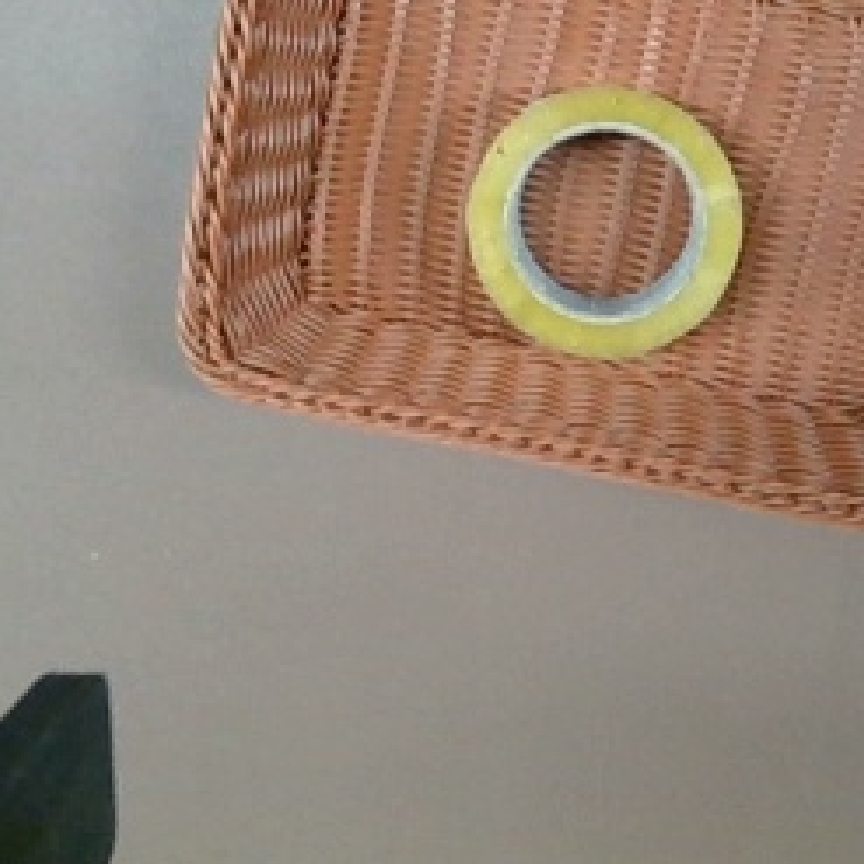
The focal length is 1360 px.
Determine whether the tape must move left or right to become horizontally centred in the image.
left
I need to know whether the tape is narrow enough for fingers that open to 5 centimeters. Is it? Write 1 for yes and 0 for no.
0
